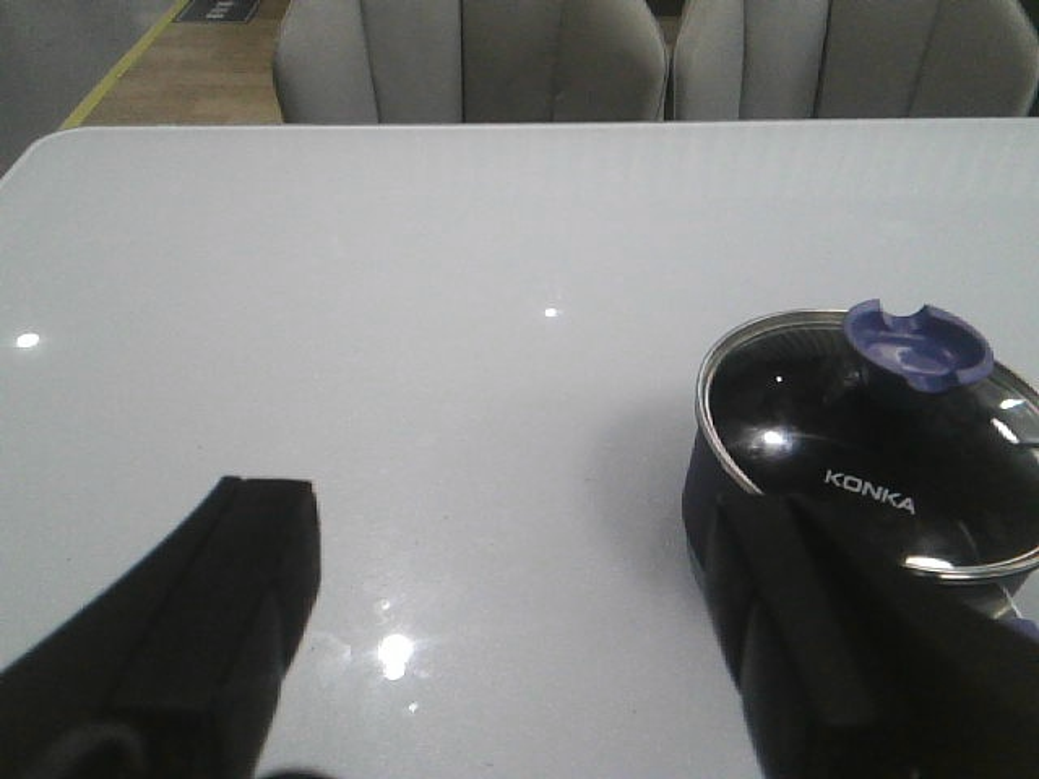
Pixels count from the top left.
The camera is 350 millimeters above the work surface.
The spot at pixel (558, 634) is 0 millimeters above the work surface.
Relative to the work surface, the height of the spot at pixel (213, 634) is 279 millimeters.
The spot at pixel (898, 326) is 138 millimeters above the work surface.
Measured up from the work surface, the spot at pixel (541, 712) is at 0 millimeters.
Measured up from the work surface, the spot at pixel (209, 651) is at 279 millimeters.
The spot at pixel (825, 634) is 275 millimeters above the work surface.
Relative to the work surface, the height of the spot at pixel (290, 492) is 271 millimeters.
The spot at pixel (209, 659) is 280 millimeters above the work surface.
